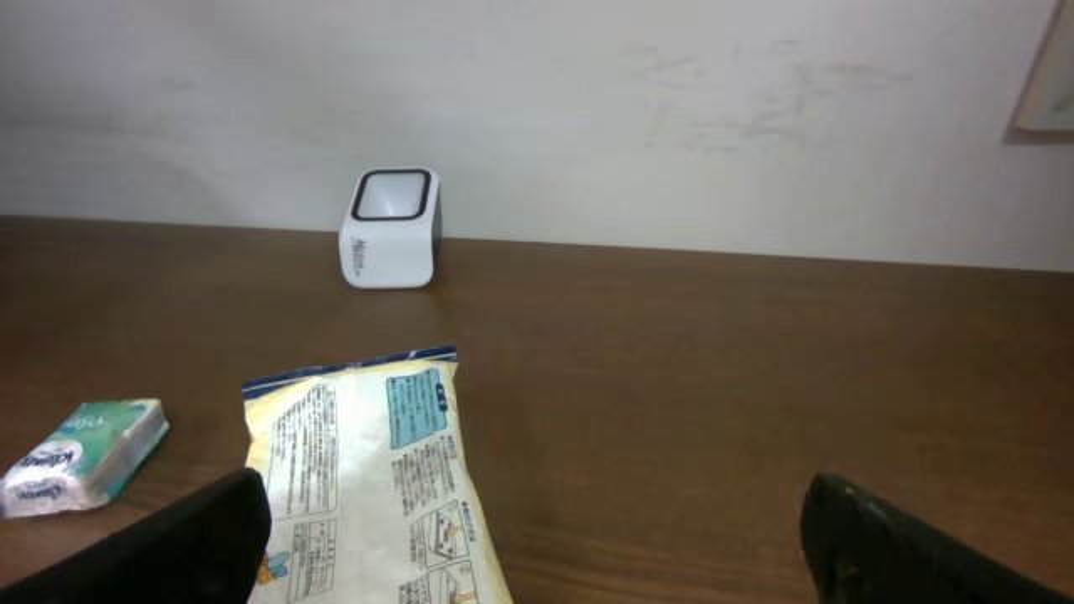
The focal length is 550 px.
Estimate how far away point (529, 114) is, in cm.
57.4
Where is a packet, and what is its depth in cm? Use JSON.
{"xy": [72, 475], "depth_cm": 28.6}
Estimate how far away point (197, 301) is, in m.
0.531
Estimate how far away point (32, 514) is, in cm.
29.9
